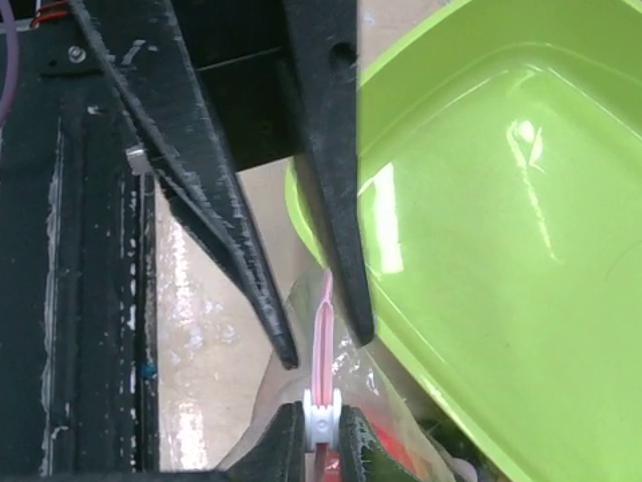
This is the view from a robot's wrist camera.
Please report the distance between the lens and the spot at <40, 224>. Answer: roughly 452 millimeters
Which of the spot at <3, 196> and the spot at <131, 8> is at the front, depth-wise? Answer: the spot at <131, 8>
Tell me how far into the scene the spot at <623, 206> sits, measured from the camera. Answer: roughly 425 millimeters
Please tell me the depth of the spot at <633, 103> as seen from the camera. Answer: roughly 431 millimeters
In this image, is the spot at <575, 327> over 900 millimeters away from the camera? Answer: no
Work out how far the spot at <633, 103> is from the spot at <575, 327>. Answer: roughly 174 millimeters
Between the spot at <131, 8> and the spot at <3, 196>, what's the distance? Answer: roughly 389 millimeters
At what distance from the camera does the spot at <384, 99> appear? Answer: roughly 415 millimeters
